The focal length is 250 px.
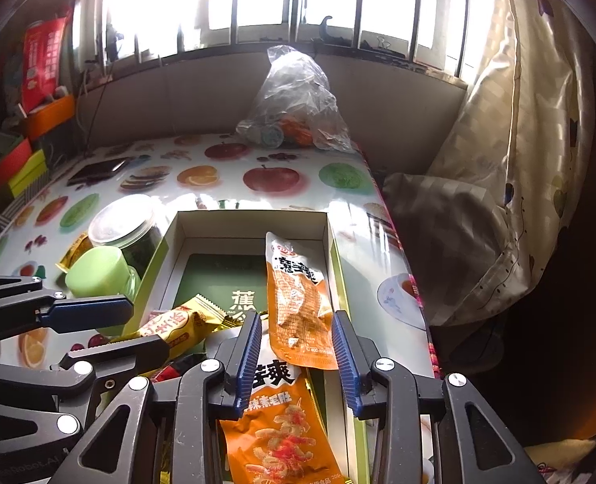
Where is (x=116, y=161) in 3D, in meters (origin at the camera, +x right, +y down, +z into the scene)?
(-0.383, -0.177, 0.399)

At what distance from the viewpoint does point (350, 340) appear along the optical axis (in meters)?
0.090

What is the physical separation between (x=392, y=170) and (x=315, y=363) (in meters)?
0.581

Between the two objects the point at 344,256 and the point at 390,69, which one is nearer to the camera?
the point at 344,256

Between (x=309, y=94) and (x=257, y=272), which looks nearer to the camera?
(x=257, y=272)

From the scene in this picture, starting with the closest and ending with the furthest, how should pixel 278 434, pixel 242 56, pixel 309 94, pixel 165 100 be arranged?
pixel 278 434 < pixel 309 94 < pixel 242 56 < pixel 165 100

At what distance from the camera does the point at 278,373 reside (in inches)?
4.81

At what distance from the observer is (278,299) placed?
160 millimetres

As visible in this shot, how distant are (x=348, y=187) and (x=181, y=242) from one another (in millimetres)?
232

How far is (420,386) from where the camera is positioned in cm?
6.6

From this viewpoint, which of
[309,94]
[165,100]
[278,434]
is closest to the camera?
[278,434]

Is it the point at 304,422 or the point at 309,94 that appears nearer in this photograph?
the point at 304,422

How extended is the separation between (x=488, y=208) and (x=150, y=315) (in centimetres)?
56.0

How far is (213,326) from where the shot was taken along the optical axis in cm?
13.9

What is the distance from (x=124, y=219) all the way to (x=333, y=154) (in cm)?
36.6

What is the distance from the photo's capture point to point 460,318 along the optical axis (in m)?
0.388

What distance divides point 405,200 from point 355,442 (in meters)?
0.519

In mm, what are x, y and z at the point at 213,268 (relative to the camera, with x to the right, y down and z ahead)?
(-76, 24, 212)

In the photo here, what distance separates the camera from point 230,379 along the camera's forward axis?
71mm

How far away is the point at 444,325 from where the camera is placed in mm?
402

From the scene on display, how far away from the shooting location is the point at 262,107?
1.324ft

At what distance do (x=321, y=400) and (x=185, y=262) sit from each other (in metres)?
0.167

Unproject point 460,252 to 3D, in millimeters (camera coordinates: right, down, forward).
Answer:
(328, 18, 418)
